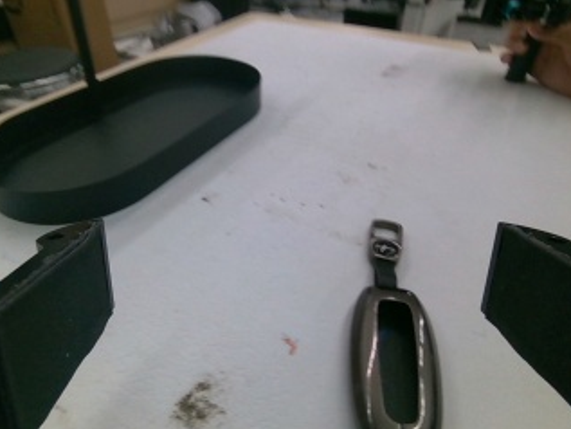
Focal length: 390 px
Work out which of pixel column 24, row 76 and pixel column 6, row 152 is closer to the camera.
Pixel column 6, row 152.
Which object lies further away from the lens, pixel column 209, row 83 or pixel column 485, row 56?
Pixel column 485, row 56.
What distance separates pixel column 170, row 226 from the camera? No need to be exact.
274 mm.
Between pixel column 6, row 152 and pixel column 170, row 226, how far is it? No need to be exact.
181 mm.
